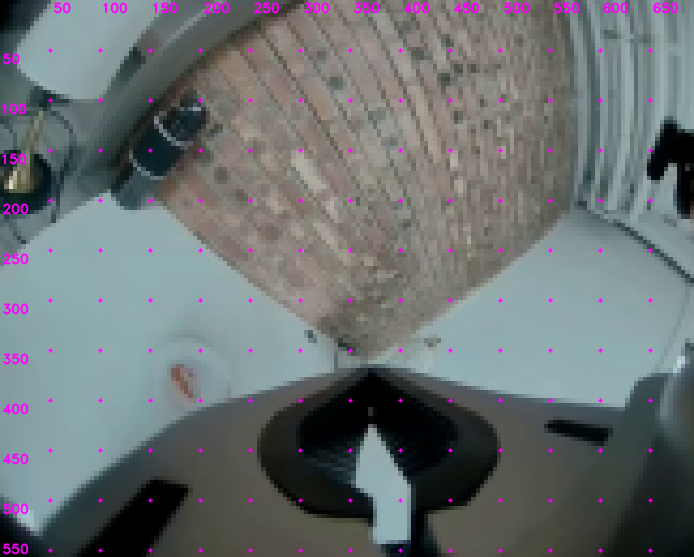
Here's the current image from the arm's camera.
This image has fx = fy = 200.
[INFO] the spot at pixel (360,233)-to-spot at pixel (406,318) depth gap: 14.3 inches.
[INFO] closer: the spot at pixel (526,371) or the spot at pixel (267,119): The spot at pixel (267,119).
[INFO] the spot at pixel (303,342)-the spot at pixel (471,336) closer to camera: The spot at pixel (303,342).
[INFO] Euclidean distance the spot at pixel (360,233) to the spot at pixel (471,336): 33.5 inches.
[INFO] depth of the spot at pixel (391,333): 40.2 inches.
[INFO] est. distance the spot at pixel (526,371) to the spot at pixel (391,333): 29.3 inches.
